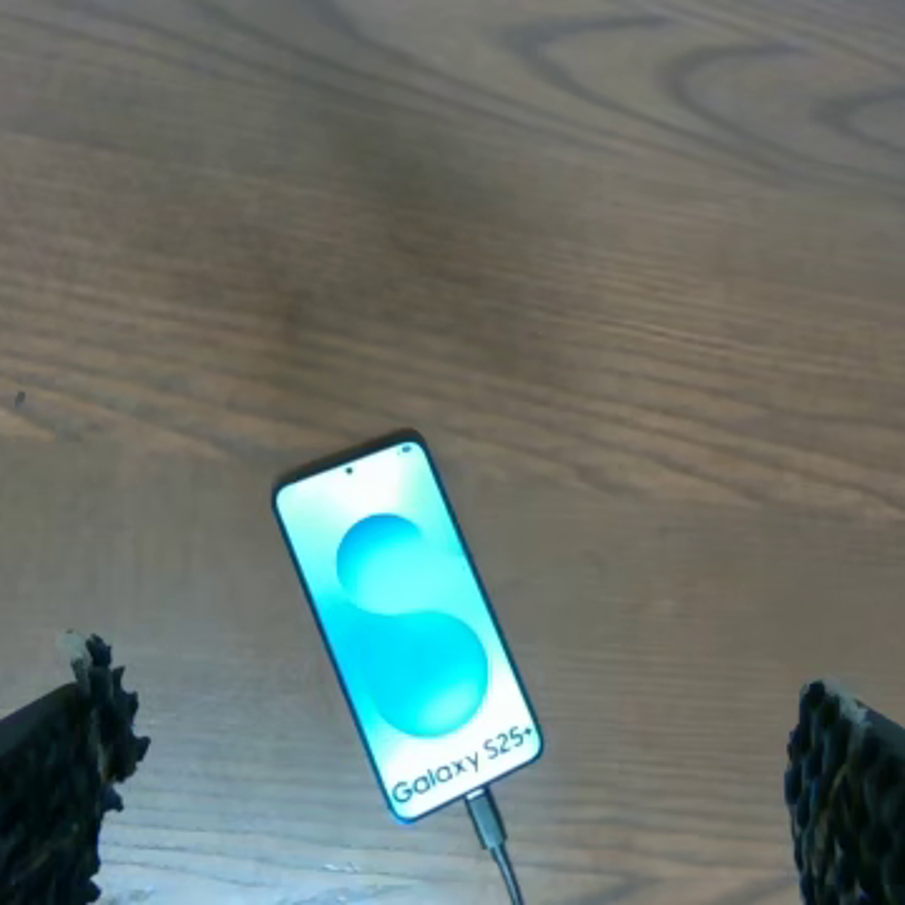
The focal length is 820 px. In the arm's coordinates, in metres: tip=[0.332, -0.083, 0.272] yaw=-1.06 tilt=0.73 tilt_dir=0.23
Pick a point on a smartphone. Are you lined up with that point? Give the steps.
Smartphone: pixel (411, 629)
Going straight down, the gripper lands at: (299, 675)
Offset right in the image ≈ 0.047 m
Offset up in the image ≈ 0.021 m
Image right, in the arm's axes = (cos(yaw), sin(yaw)) = (cos(-1.06), sin(-1.06)) = (0.489, -0.872)
Image up, in the arm's axes = (-sin(yaw), cos(yaw)) = (0.872, 0.489)
Move = offset right · image right + offset up · image up = 0.047 · (0.489, -0.872) + 0.021 · (0.872, 0.489) = (0.041, -0.031) m
Target = tip + move = (0.332, -0.083) + (0.041, -0.031) = (0.373, -0.114) m
Length of the move = √(0.041² + (-0.031)²) = 0.051 m
Lined up (within 0.02 m)? 0.051 ≥ 0.02, so no
